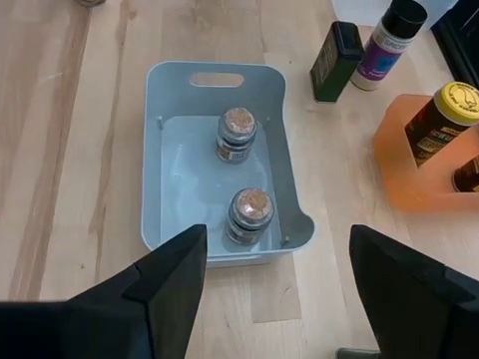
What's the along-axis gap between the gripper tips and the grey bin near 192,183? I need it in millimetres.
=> 229
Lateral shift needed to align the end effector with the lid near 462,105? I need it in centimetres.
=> 19.8 right
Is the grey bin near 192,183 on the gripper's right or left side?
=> left
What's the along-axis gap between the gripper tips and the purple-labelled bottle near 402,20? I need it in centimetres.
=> 30.7
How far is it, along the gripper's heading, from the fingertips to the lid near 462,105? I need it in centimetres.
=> 22.2
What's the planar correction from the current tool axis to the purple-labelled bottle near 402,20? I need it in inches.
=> 6.4 right and 3.9 up
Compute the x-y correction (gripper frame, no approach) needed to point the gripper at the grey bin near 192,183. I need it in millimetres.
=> 71 left and 70 down
